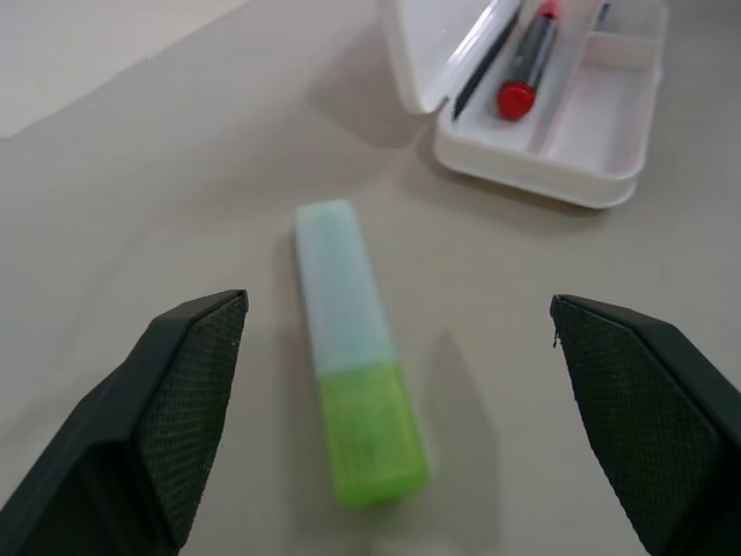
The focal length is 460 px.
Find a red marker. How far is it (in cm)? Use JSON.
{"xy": [518, 92], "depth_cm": 21.8}
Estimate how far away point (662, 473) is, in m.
0.07
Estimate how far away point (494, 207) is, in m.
0.19
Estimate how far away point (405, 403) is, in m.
0.13
